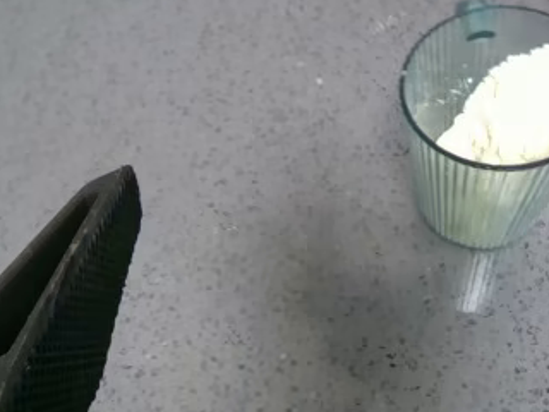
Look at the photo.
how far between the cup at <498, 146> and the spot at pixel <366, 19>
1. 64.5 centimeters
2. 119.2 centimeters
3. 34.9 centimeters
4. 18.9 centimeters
4. 18.9 centimeters

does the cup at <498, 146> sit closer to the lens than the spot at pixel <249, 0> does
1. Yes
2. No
1. Yes

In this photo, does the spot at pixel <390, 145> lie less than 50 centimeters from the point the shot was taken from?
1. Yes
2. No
1. Yes

